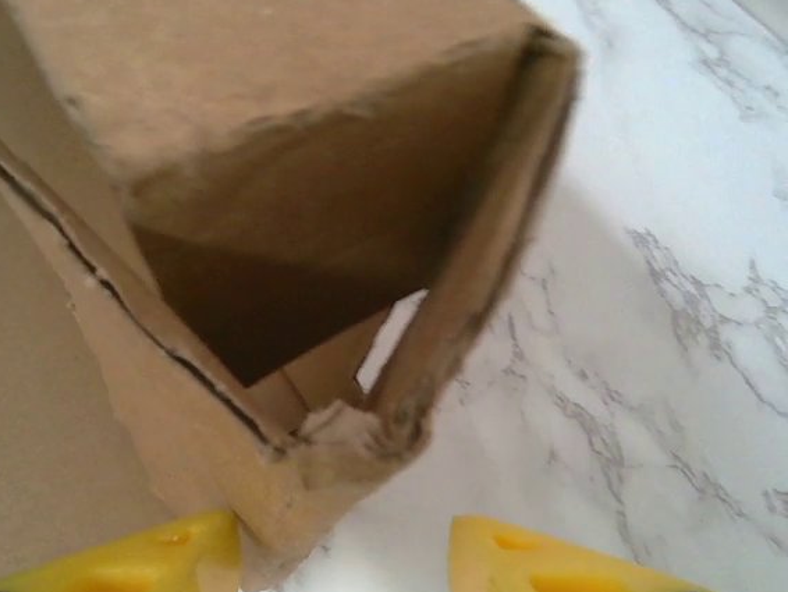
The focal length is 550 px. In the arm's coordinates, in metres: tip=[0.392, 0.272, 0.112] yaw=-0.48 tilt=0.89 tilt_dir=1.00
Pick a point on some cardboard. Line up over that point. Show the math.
Cardboard: pixel (344, 155)
Where the gripper would land: (313, 566)
Error right in the picture ≈ -0.006 m, after correcting for the viewing angle (in raw pixels, the point is right of the landing spot)
Error up in the picture ≈ 0.032 m
Picture right, in the arm's axes = (cos(yaw), sin(yaw)) = (cos(-0.48), sin(-0.48)) = (0.887, -0.462)
Picture up, in the arm's axes = (-sin(yaw), cos(yaw)) = (0.462, 0.887)
Move = error right × picture right + error up × picture up = -0.006 × (0.887, -0.462) + 0.032 × (0.462, 0.887) = (0.009, 0.031) m
Target = tip + move = (0.392, 0.272) + (0.009, 0.031) = (0.401, 0.303) m
Distance to move = √(0.009² + 0.031²) = 0.032 m
Already lined up (within 0.02 m)? 0.032 ≥ 0.02, so no
